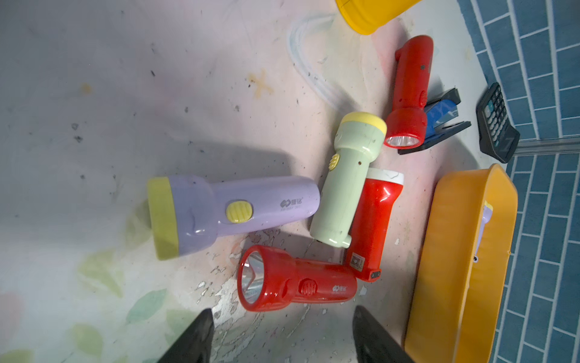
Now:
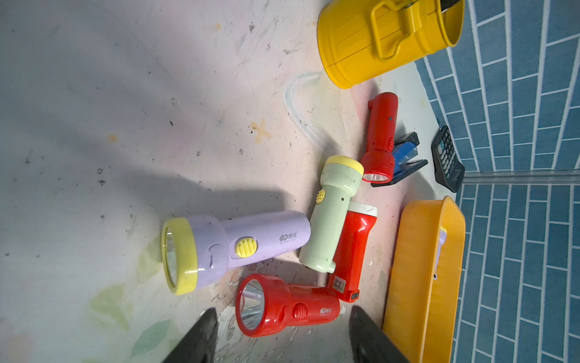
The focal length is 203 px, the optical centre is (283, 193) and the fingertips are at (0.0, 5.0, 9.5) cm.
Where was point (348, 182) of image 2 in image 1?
[367, 142]
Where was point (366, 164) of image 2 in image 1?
[392, 125]
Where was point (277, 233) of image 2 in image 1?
[277, 198]
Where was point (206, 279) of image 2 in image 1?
[191, 245]
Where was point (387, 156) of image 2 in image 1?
[418, 113]
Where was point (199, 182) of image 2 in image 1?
[189, 142]
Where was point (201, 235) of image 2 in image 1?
[182, 195]
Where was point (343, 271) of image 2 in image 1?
[362, 246]
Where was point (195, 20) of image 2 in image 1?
out of view
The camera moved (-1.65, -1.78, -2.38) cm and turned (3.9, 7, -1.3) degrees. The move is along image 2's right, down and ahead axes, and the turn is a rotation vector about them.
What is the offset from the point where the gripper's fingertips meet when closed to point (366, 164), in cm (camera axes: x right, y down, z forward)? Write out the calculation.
In image 1: (392, 125)
Lens distortion: small, but non-square pixels can throw off triangulation
Estimated depth ≈ 28.6 cm
Right of the camera ≈ 11.8 cm
Down from the camera ≈ -3.9 cm
Offset = (right, down, depth) - fingertips = (11.8, -3.9, 28.6) - (0.0, 5.0, 9.5) = (11.8, -8.9, 19.1) cm
Between the fingers? no
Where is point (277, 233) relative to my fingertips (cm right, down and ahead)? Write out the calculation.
In image 1: (277, 198)
Lens distortion: small
Without the rotation = (277, 198) rotated by (-3.9, -7, 1.3) degrees = (252, 212)
Disparity in x = 252 - 277 = -25 px
Pixels from centre = 252 - 283 = -31 px
Depth = (focal length * move right - pixels from centre * move ahead) / disparity = (203 * (-1.65) - (-31) * (-2.38)) / (-25) = (-334.95 - 73.78) / (-25) = -408.73 / (-25) = 16.3 cm
Right of the camera ≈ -0.5 cm
Down from the camera ≈ 3.0 cm
Offset = (right, down, depth) - fingertips = (-0.5, 3.0, 16.3) - (0.0, 5.0, 9.5) = (-0.5, -2.0, 6.8) cm
Between the fingers? no
